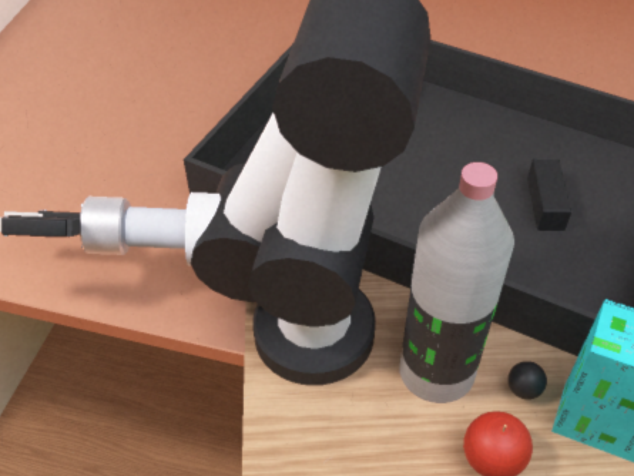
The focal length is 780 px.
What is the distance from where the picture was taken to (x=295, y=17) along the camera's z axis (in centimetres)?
136.9

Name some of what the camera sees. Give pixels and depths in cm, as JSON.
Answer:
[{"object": "box", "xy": [627, 381], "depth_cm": 72.5}, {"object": "ball", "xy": [527, 379], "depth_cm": 83.6}, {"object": "bottle", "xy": [455, 288], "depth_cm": 70.8}]

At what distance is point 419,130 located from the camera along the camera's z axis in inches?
45.91

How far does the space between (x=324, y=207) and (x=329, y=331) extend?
0.668ft

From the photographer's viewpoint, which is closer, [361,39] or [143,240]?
[361,39]

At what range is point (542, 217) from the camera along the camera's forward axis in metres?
1.010

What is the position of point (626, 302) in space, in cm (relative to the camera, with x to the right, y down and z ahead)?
(38.2, 8.0, 95.1)

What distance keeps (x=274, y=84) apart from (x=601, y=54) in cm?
55.8

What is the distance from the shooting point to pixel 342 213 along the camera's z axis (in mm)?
703

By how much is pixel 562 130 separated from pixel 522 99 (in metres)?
0.076

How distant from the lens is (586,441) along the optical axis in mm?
821

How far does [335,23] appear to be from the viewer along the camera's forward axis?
0.585 m

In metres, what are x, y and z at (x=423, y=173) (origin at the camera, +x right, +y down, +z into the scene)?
(0.152, -0.092, 1.105)

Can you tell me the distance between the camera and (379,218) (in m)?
1.047

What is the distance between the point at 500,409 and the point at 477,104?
0.531 m

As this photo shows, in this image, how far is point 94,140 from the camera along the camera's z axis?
1.159m

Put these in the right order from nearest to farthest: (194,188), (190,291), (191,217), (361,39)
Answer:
(361,39) → (191,217) → (190,291) → (194,188)
